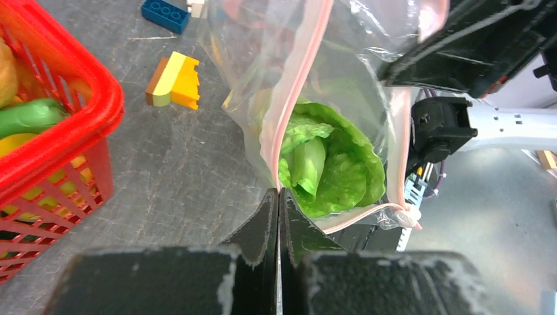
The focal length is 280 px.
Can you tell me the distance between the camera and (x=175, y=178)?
0.382 meters

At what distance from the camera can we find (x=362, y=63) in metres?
0.173

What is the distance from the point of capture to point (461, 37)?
0.170 metres

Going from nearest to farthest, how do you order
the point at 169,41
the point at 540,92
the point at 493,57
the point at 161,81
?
the point at 493,57 < the point at 161,81 < the point at 169,41 < the point at 540,92

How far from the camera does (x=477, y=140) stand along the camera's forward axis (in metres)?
0.390

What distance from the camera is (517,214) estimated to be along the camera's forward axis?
1.927 feet

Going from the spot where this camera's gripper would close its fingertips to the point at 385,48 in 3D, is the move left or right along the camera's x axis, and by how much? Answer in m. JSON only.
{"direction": "right", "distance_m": 0.065}

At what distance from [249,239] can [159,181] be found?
12.96 inches

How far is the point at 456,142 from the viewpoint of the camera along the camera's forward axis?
15.48 inches

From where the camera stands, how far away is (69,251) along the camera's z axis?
1.036 feet

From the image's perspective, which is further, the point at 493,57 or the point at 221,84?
the point at 221,84

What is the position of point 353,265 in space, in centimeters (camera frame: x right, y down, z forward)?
(0.8, 1.2, 3.2)

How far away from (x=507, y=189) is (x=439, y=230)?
0.768 ft

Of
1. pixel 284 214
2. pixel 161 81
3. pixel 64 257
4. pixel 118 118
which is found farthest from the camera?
pixel 161 81

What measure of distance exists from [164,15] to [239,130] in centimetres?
21.6

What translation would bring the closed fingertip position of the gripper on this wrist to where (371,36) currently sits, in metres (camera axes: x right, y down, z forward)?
(0.056, -0.093, 0.023)

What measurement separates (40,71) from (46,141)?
0.328ft

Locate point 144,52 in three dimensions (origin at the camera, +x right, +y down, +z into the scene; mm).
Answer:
(-210, -160, 427)

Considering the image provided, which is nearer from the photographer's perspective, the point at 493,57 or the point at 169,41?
the point at 493,57

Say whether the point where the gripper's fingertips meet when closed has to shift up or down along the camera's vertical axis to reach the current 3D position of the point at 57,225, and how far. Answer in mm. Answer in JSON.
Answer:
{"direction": "down", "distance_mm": 44}

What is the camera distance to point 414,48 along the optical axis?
0.170 metres

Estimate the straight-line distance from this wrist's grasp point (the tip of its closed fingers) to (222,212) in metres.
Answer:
0.258

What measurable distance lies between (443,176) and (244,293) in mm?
588

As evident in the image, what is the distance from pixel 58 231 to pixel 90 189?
0.231 feet

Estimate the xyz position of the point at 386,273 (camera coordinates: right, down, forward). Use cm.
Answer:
(1.2, 1.3, 3.2)

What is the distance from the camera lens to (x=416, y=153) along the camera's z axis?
17.19 inches

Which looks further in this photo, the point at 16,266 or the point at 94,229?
the point at 94,229
